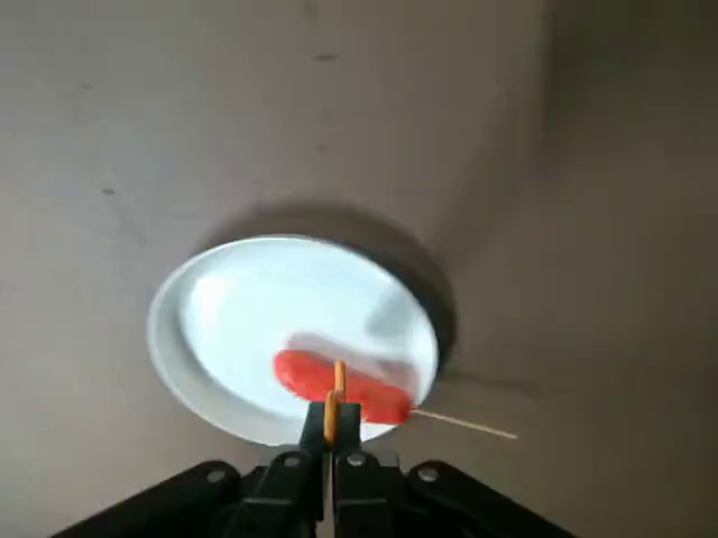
The camera is separated from the surface at [44, 439] by 373 millimeters.
Of the surface at [514, 511] and the surface at [349, 112], nearest the camera position is the surface at [514, 511].
The actual distance between the surface at [525, 392] and the surface at [438, 110] is close to 207 millimeters.
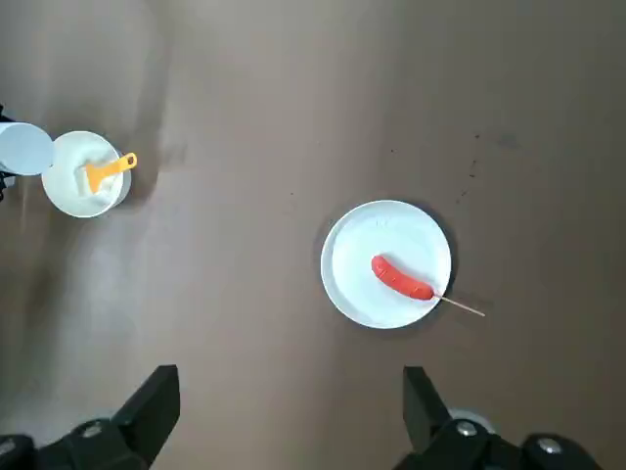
The camera is separated from the surface at [331, 156] by 544 millimeters.
The actual distance between the surface at [507, 422] and the surface at [331, 156] is close to 475 millimeters.
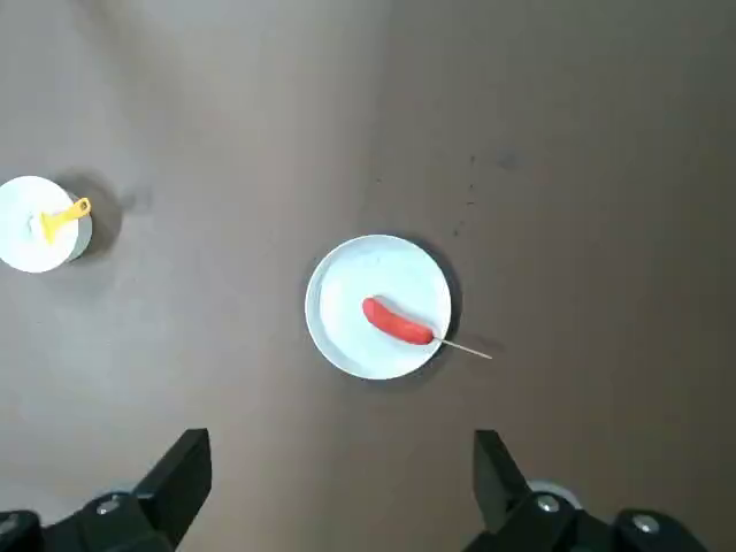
The camera is separated from the surface at [604, 446] by 581 millimeters.
The actual distance between the surface at [593, 382] and the surface at [530, 399] is close to 84 millimeters.
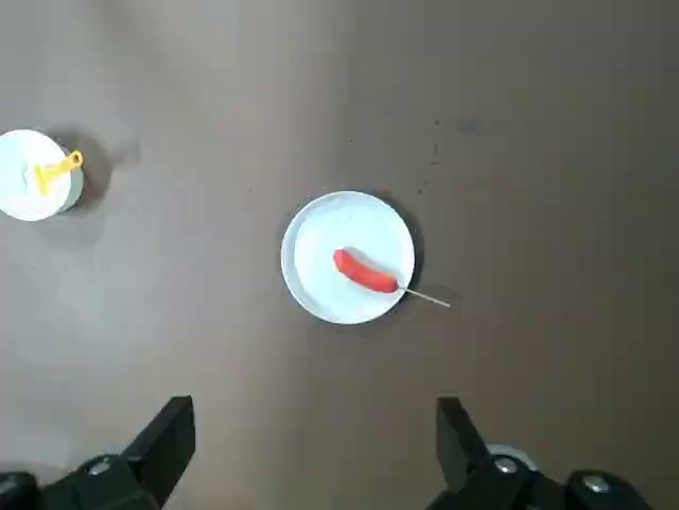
The camera is separated from the surface at [589, 69] by 549 millimeters.
The actual distance between the surface at [393, 390] and the surface at [589, 69] is close to 521 millimeters.
